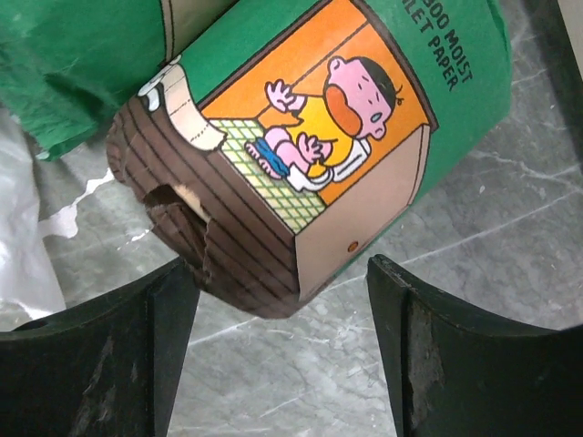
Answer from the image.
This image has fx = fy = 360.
how far is the surface at (515, 235) from the surface at (514, 82) in real life
I need it in millimeters. Approx. 111mm.
For this image, determine the depth of the surface at (515, 235). I need it in millimeters. Approx. 269mm.
So how far away from us is the surface at (557, 166) in this picture? I need it in millimeters. Approx. 262mm.
So how far away from us is the surface at (347, 217) in this picture? I need it in millimeters. Approx. 116mm.
Camera distance of the surface at (514, 82)? I need it in millimeters. Approx. 238mm.
